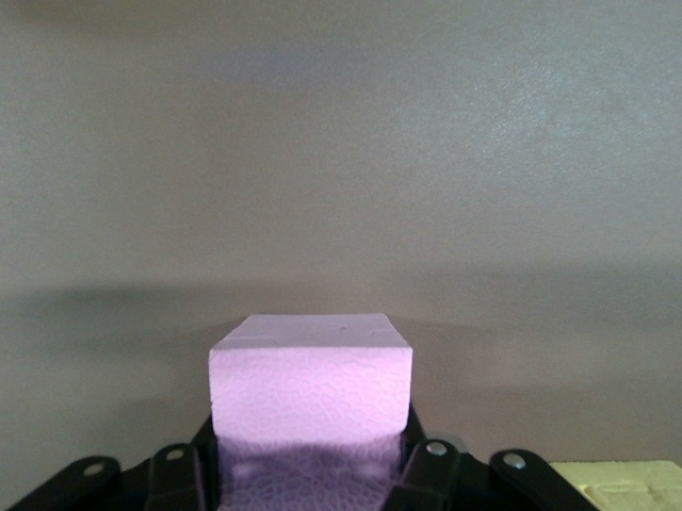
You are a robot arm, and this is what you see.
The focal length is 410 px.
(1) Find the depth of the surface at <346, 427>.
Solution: About 123 millimetres.
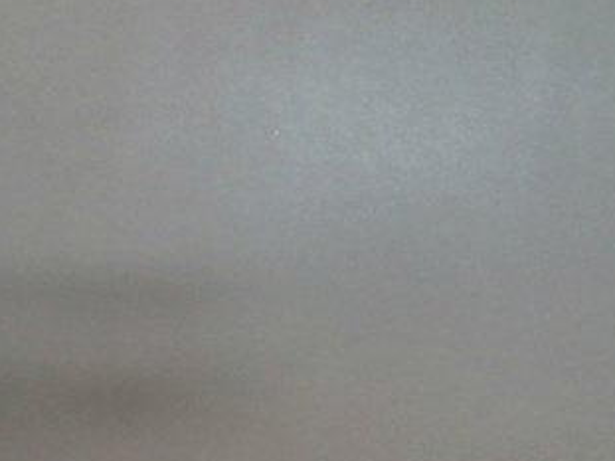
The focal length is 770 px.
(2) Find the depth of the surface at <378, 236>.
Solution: About 637 millimetres.
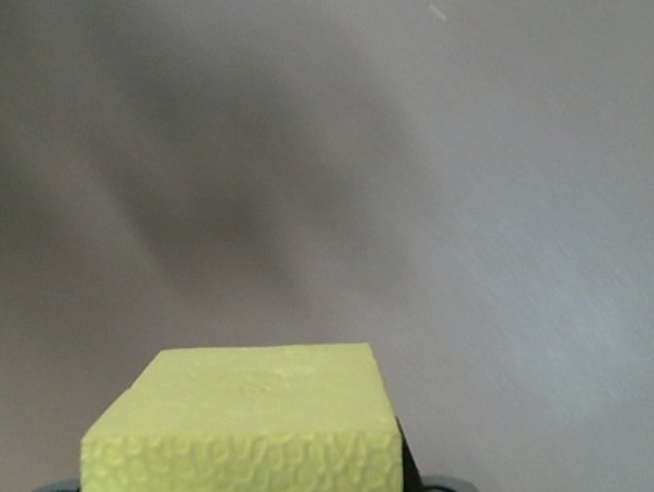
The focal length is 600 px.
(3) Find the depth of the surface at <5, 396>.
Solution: About 347 millimetres.
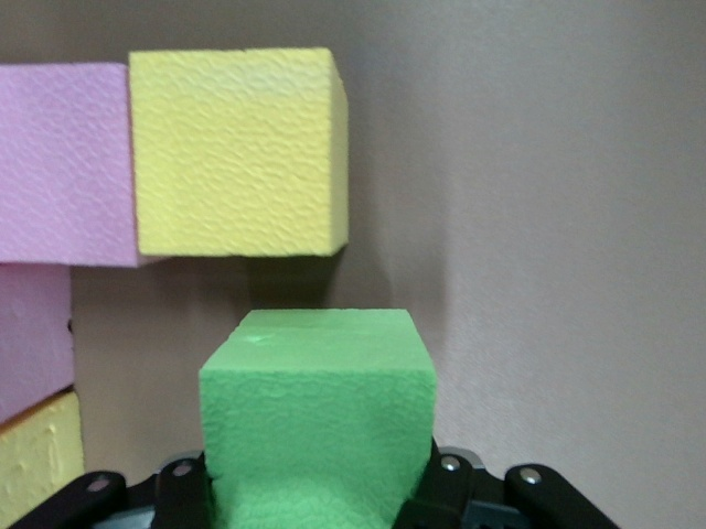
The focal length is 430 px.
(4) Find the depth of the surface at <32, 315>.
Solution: About 181 millimetres.
